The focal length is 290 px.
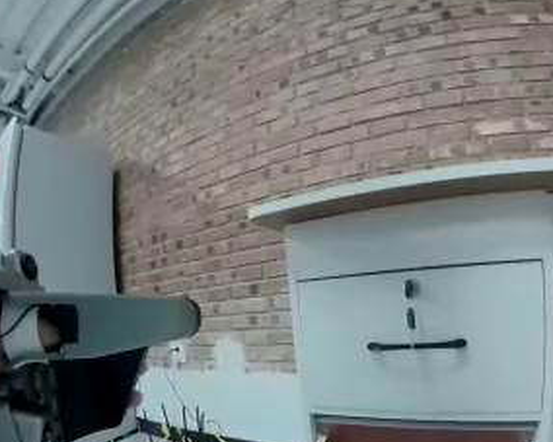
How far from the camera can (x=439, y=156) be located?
83.6 cm

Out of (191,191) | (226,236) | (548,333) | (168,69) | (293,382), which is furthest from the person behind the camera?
(168,69)

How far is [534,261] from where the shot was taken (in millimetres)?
251

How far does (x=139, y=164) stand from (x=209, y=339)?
3.235 feet

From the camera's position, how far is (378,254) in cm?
34.2

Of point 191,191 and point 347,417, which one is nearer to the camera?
point 347,417

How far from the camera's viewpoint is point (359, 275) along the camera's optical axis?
1.147 feet

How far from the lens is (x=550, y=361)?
0.698 ft

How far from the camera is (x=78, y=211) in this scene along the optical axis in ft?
4.49

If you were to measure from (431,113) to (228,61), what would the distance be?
0.91m

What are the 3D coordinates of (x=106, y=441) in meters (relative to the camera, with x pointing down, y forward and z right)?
(0.973, 1.075, -0.878)

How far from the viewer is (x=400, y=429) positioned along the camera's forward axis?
27.8cm

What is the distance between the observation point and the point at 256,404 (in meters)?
0.95

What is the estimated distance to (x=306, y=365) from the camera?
1.171 feet

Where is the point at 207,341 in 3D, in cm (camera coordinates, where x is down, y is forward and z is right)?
(48.2, 114.6, -29.9)

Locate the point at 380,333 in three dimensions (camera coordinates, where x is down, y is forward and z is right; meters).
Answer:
(0.130, 0.317, 0.124)

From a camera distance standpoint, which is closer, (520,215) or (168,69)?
(520,215)

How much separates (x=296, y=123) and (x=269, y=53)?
387 millimetres

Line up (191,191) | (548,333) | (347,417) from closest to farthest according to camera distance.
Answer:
(548,333)
(347,417)
(191,191)

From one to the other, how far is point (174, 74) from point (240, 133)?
0.65 m

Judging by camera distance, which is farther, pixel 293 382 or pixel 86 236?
pixel 86 236

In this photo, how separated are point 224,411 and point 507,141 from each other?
137.4cm

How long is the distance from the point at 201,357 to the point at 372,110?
1143 mm
